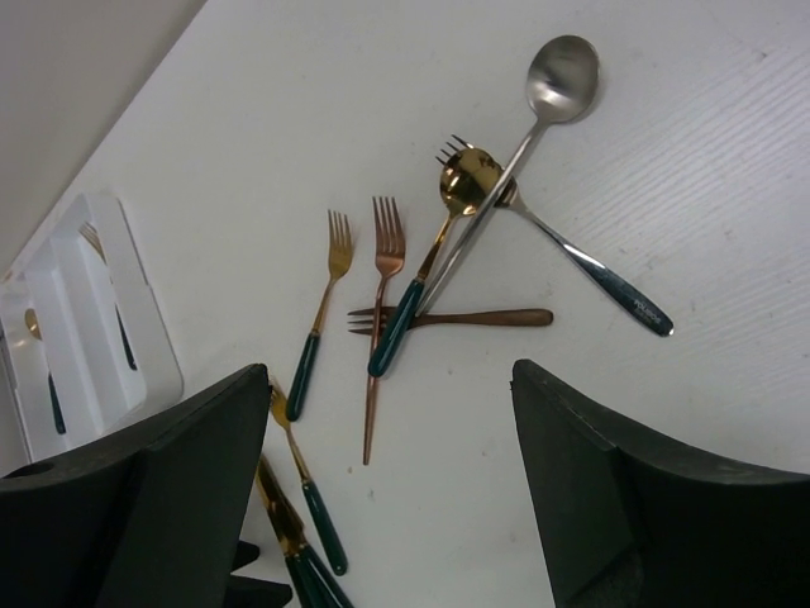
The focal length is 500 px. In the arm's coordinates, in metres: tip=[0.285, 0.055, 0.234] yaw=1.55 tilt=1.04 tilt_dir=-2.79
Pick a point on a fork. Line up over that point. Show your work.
Fork: pixel (342, 250)
Spot straight below the gripper: (570, 350)
Offset right in the picture ~ -0.182 m
Offset up in the picture ~ 0.084 m
Picture right, in the arm's axes = (cos(yaw), sin(yaw)) = (cos(1.55), sin(1.55)) = (0.021, 1.000)
Picture up, in the arm's axes = (-sin(yaw), cos(yaw)) = (-1.000, 0.021)
Move = offset right * picture right + offset up * picture up = -0.182 * (0.021, 1.000) + 0.084 * (-1.000, 0.021) = (-0.088, -0.180) m
Target = tip + move = (0.285, 0.055) + (-0.088, -0.180) = (0.197, -0.125) m
Length of the move = sqrt((-0.088)**2 + (-0.180)**2) = 0.200 m
Lined up before moving (within 0.02 m)? 0.200 >= 0.02, so no
